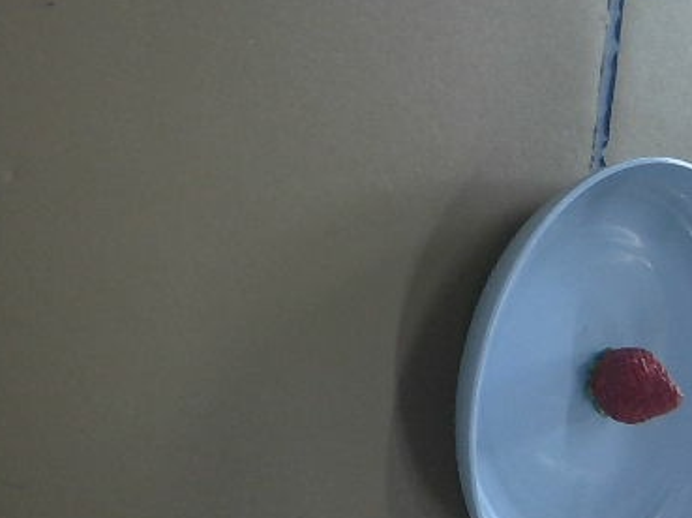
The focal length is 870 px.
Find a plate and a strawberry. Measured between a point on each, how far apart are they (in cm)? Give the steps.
Plate: pixel (644, 258), depth ≈ 40.1 cm
Strawberry: pixel (631, 387), depth ≈ 37.2 cm
Offset across the image ≈ 5.4 cm
Depth offset = 40.1 - 37.2 = 2.9 cm
Straight-line distance = sqrt(offset across the image^2 + depth offset^2) = sqrt(5.4^2 + 2.9^2) = 6.1 cm
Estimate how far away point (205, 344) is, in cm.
29.4
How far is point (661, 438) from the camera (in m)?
0.41
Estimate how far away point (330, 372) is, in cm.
32.1
